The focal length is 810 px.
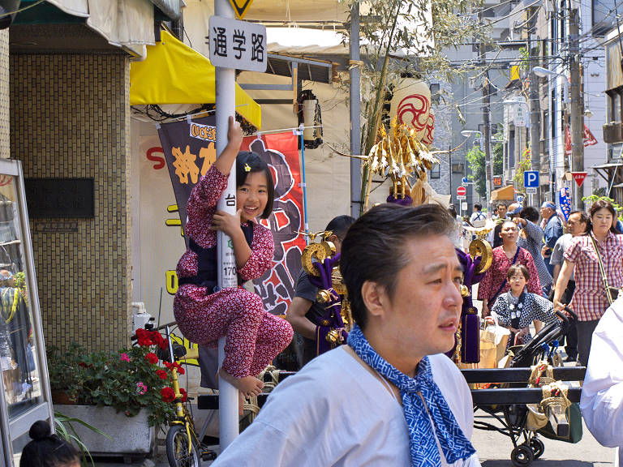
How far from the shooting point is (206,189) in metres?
4.30

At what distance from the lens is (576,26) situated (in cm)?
2516

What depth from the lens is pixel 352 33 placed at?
1057 centimetres

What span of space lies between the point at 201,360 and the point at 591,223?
16.2 ft

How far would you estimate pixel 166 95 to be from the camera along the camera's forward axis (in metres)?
7.81

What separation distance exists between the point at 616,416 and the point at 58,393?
455 cm

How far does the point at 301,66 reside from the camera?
13172 millimetres

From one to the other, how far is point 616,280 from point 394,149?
349 centimetres

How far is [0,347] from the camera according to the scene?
14.3 ft

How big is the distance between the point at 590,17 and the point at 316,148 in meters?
30.5

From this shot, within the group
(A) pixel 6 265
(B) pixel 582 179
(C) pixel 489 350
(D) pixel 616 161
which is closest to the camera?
(A) pixel 6 265

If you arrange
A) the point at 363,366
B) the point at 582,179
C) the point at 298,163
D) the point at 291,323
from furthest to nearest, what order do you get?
the point at 582,179
the point at 298,163
the point at 291,323
the point at 363,366

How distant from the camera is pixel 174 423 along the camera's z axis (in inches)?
237

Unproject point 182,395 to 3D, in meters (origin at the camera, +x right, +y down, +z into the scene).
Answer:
(-0.99, 1.24, 6.22)

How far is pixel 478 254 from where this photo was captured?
17.1ft

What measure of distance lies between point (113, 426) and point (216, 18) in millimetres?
3402

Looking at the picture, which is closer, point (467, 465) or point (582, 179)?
point (467, 465)

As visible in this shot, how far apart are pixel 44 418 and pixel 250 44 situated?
248 centimetres

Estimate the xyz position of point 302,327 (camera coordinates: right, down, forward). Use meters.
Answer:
(-0.07, 0.65, 5.68)

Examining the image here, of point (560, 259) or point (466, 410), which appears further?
point (560, 259)

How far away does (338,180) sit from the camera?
14.1 m

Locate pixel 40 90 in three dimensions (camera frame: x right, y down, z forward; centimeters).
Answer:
(-227, -120, 680)

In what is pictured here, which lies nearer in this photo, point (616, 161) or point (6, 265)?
point (6, 265)
